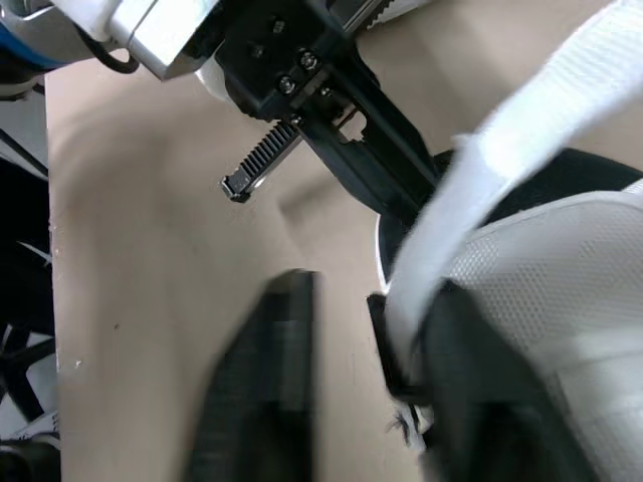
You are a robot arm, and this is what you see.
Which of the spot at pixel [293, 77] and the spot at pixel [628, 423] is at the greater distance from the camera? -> spot at pixel [293, 77]
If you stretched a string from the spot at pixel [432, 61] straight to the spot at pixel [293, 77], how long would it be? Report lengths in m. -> 0.125
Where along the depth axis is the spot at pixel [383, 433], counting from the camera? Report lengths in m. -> 0.147
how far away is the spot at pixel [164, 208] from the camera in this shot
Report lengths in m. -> 0.232
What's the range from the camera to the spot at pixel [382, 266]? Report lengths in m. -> 0.165
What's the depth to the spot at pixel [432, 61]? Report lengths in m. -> 0.211
